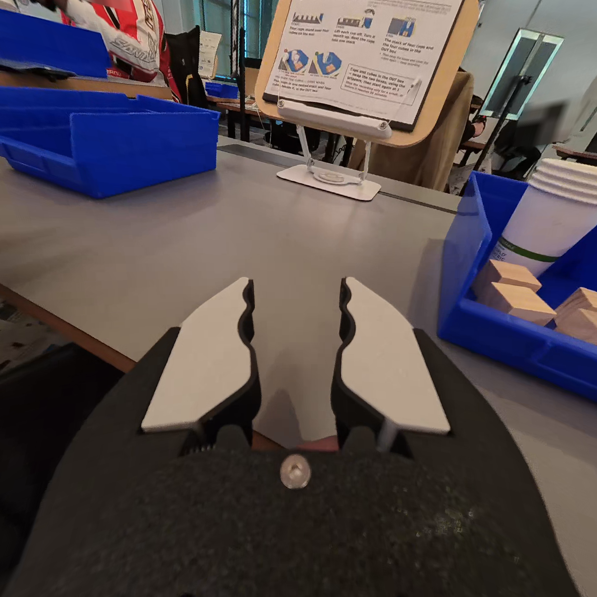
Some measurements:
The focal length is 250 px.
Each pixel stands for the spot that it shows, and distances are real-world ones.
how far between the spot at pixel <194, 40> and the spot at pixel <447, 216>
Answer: 162.3 centimetres
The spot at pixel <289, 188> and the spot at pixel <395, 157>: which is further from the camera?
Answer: The spot at pixel <395, 157>
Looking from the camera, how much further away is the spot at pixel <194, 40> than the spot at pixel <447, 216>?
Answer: 76.6 centimetres
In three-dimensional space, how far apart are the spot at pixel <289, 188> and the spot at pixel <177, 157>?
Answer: 21.2 centimetres
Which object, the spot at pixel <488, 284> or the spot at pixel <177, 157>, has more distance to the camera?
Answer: The spot at pixel <177, 157>
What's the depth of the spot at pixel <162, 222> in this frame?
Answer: 33.3 centimetres
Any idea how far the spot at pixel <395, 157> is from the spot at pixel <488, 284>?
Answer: 163.4 centimetres
